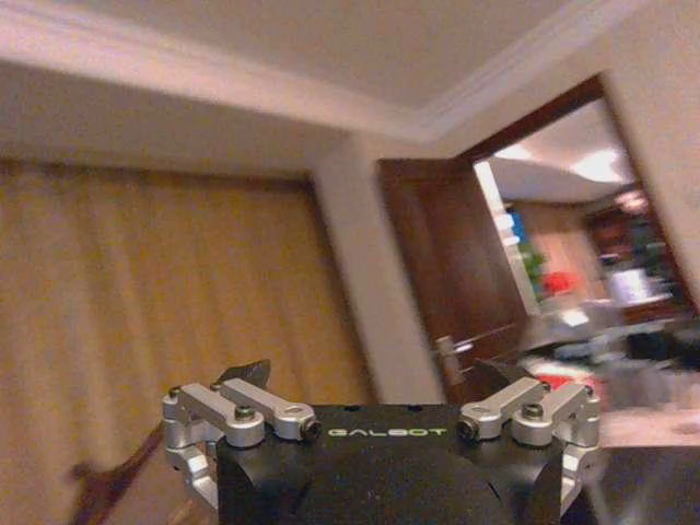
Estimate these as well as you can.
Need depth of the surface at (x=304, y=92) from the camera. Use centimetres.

Approximately 229 centimetres.

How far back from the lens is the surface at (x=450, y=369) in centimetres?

Approximately 215 centimetres.

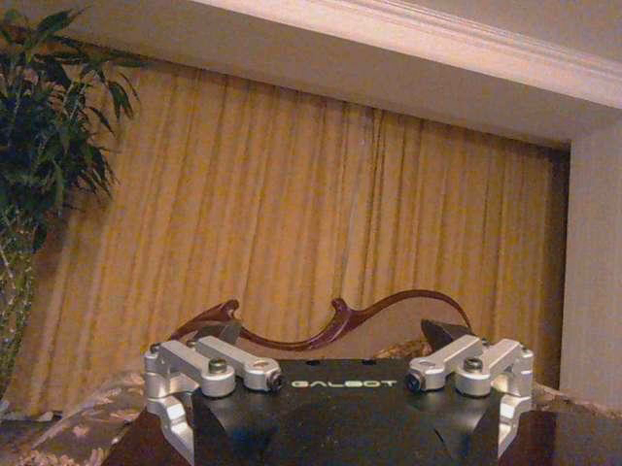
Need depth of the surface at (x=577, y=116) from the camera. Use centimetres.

Approximately 234 centimetres.

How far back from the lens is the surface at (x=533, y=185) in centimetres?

Approximately 299 centimetres.

